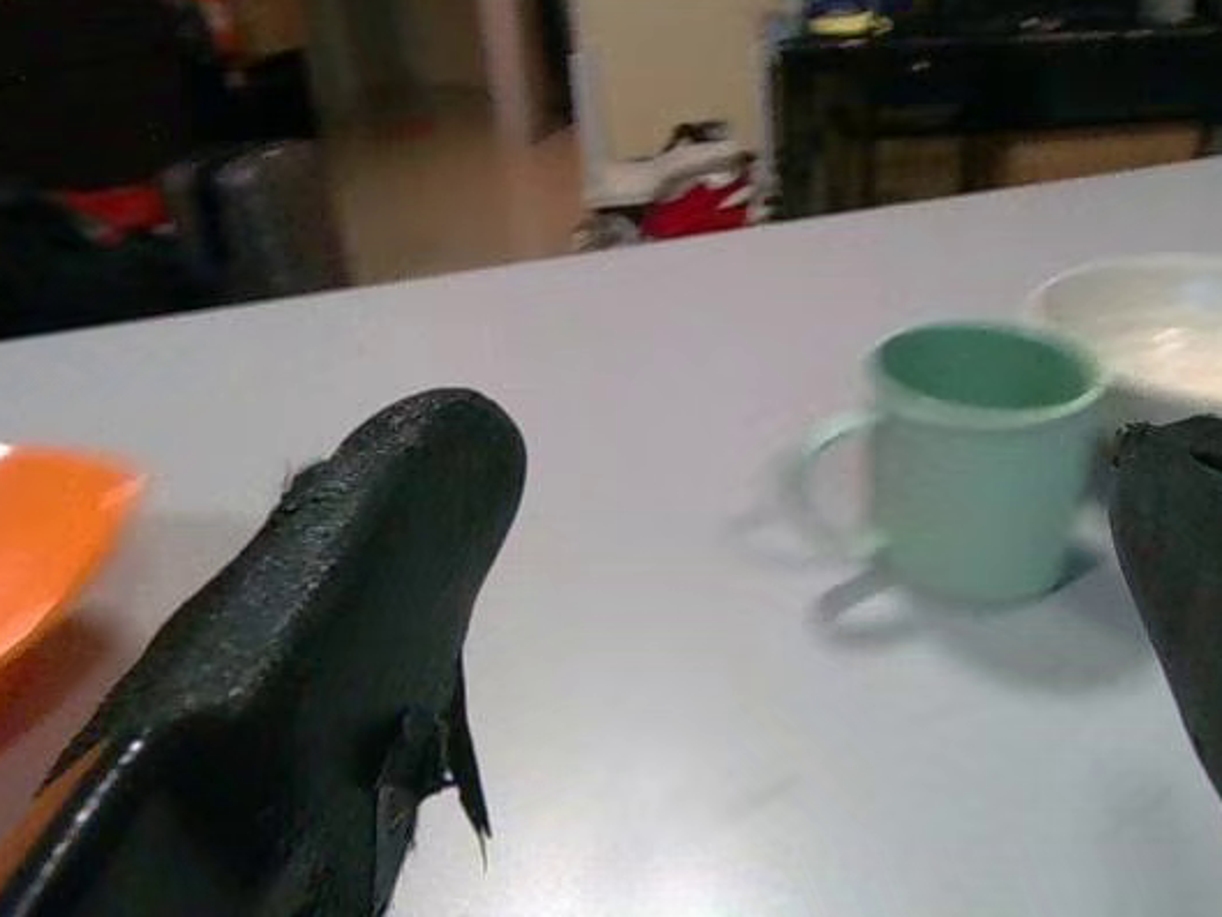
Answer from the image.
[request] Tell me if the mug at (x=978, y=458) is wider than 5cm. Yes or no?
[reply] Yes.
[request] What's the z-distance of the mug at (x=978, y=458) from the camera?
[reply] 31.6cm.
